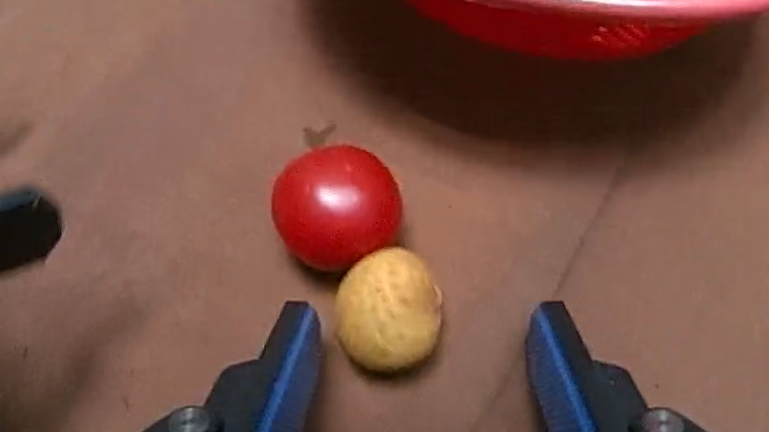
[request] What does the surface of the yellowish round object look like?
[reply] It is slightly mottled, with an uneven, dimpled look.
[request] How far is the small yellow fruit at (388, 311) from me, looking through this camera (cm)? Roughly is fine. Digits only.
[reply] 11
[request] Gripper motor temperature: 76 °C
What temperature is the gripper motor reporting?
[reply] 76 °C
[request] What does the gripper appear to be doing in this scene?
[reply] It appears to be lining up to pick up the small yellowish round object.
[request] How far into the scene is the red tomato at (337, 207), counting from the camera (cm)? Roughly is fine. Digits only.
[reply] 12
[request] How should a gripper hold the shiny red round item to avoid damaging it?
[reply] Gently, with a light grip.
